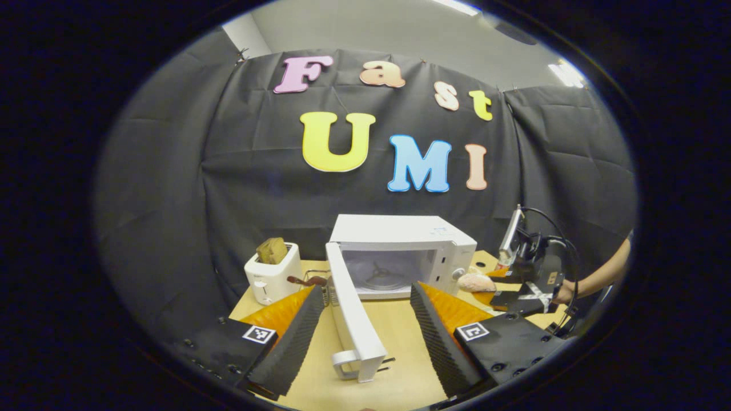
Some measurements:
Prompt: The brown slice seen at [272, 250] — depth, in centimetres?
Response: 48.6 cm

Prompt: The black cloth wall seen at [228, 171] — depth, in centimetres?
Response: 65.7 cm

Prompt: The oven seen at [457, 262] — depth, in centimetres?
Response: 48.7 cm

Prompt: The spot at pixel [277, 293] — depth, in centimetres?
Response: 43.7 cm

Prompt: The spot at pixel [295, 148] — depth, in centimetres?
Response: 73.1 cm

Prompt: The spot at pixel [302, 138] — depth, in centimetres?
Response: 72.8 cm

